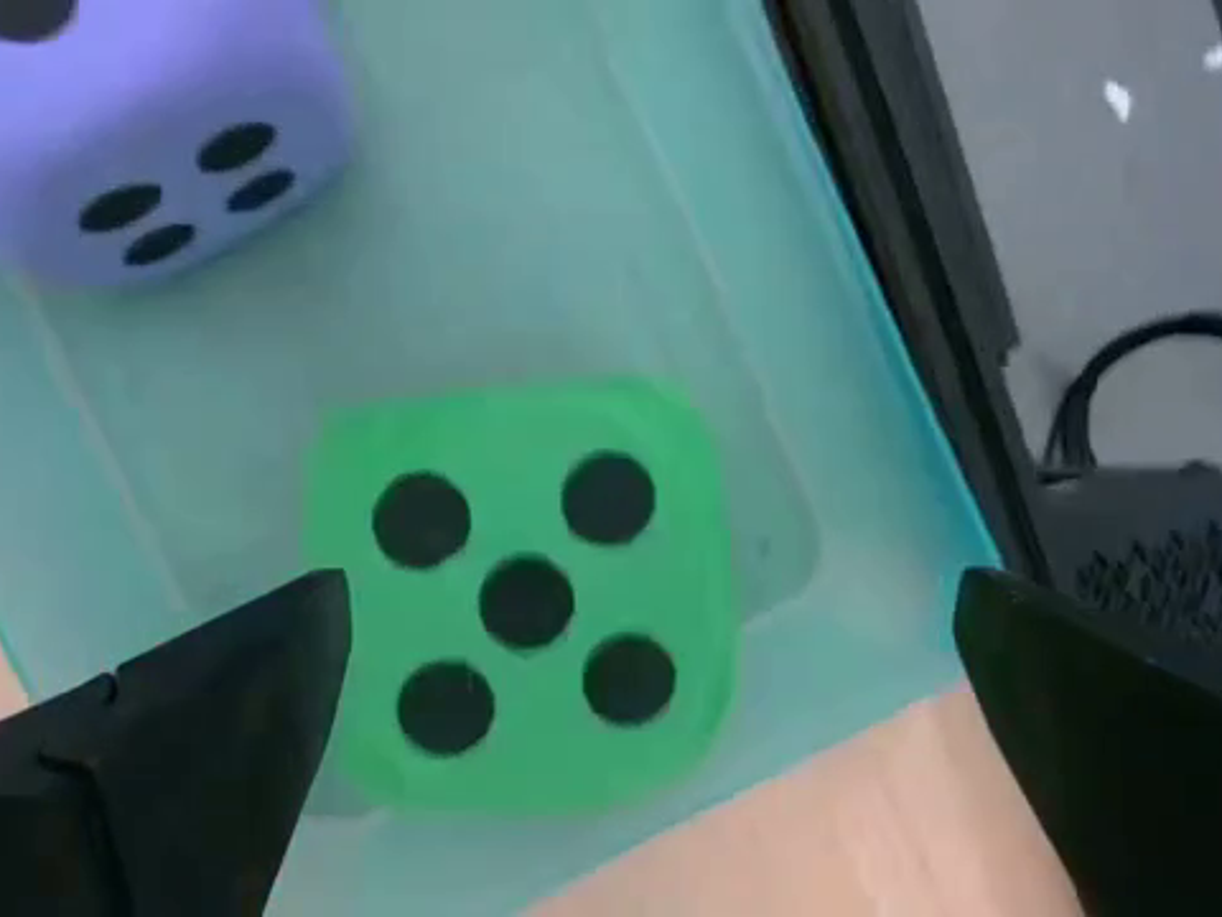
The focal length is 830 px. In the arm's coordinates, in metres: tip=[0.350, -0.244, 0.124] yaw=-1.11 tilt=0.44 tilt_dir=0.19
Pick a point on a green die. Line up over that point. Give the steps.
Green die: pixel (520, 508)
Where the gripper would land: (609, 585)
Offset right in the picture ≈ -0.016 m
Offset up in the picture ≈ 0.013 m
Picture right, in the arm's axes = (cos(yaw), sin(yaw)) = (cos(-1.11), sin(-1.11)) = (0.445, -0.896)
Picture up, in the arm's axes = (-sin(yaw), cos(yaw)) = (0.896, 0.445)
Move = offset right * picture right + offset up * picture up = -0.016 * (0.445, -0.896) + 0.013 * (0.896, 0.445) = (0.005, 0.020) m
Target = tip + move = (0.350, -0.244) + (0.005, 0.020) = (0.355, -0.224) m
Length of the move = sqrt(0.005^2 + 0.020^2) = 0.021 m
Lined up already (within 0.02 m)? 0.021 >= 0.02, so no
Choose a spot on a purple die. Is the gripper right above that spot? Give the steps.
Purple die: pixel (105, 131)
Where the gripper would land: (609, 585)
Offset right in the picture ≈ -0.085 m
Offset up in the picture ≈ 0.074 m
Picture right, in the arm's axes = (cos(yaw), sin(yaw)) = (cos(-1.11), sin(-1.11)) = (0.445, -0.896)
Picture up, in the arm's axes = (-sin(yaw), cos(yaw)) = (0.896, 0.445)
Move = offset right * picture right + offset up * picture up = -0.085 * (0.445, -0.896) + 0.074 * (0.896, 0.445) = (0.028, 0.109) m
Target = tip + move = (0.350, -0.244) + (0.028, 0.109) = (0.378, -0.135) m
Length of the move = sqrt(0.028^2 + 0.109^2) = 0.113 m
Lined up (within 0.02 m)? 0.113 >= 0.02, so no
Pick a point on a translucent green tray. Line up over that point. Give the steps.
Translucent green tray: pixel (581, 225)
Where the gripper would land: (609, 585)
Offset right in the picture ≈ 0.005 m (measured in the arm's xy plane; from this camera angle, the point appears left of the landing spot)
Offset up in the picture ≈ 0.091 m
Picture right, in the arm's axes = (cos(yaw), sin(yaw)) = (cos(-1.11), sin(-1.11)) = (0.445, -0.896)
Picture up, in the arm's axes = (-sin(yaw), cos(yaw)) = (0.896, 0.445)
Move = offset right * picture right + offset up * picture up = 0.005 * (0.445, -0.896) + 0.091 * (0.896, 0.445) = (0.084, 0.036) m
Target = tip + move = (0.350, -0.244) + (0.084, 0.036) = (0.434, -0.208) m
Length of the move = sqrt(0.084^2 + 0.036^2) = 0.091 m
Lined up already (within 0.02 m)? 0.091 >= 0.02, so no
